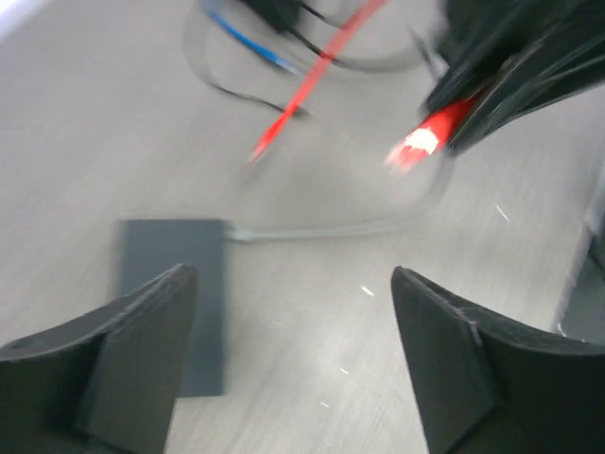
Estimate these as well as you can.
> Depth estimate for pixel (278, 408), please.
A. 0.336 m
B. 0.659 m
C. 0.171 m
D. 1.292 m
A.
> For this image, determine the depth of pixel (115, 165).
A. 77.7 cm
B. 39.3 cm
B.
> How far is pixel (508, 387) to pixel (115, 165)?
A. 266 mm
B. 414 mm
B.
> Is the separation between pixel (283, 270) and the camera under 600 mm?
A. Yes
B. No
A.
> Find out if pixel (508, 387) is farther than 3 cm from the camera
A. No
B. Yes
B.
